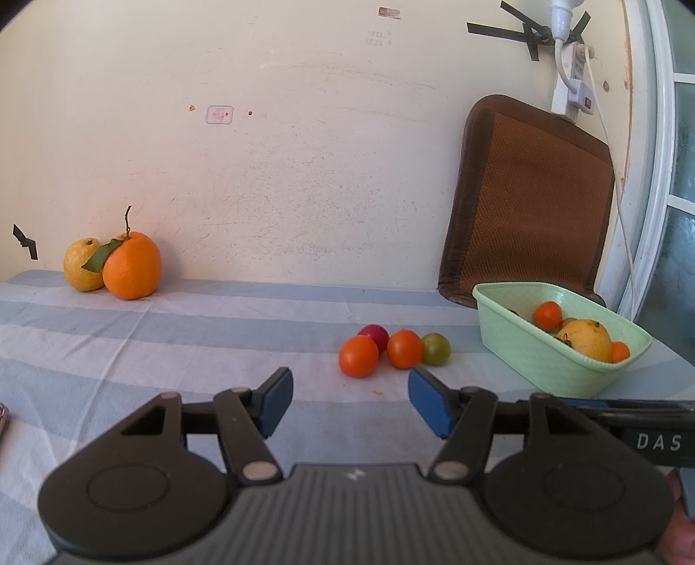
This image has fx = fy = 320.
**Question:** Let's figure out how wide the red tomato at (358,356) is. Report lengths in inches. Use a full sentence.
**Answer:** A grasp on the red tomato at (358,356) requires a jaw opening of about 1.1 in.

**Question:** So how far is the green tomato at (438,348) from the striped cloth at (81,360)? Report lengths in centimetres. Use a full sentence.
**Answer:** The distance from the green tomato at (438,348) to the striped cloth at (81,360) is 30.0 cm.

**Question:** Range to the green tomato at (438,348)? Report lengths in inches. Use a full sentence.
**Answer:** The green tomato at (438,348) has a depth from the camera of 10.1 in.

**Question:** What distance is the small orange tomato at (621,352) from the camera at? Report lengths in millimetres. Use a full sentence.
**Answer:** From the lens, the small orange tomato at (621,352) is about 230 mm away.

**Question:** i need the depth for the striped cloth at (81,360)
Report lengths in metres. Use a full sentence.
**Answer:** The estimated depth of the striped cloth at (81,360) from the camera is 0.189 m.

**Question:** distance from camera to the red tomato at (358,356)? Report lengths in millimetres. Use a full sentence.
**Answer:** In camera coordinates, the red tomato at (358,356) has a depth of 231 mm.

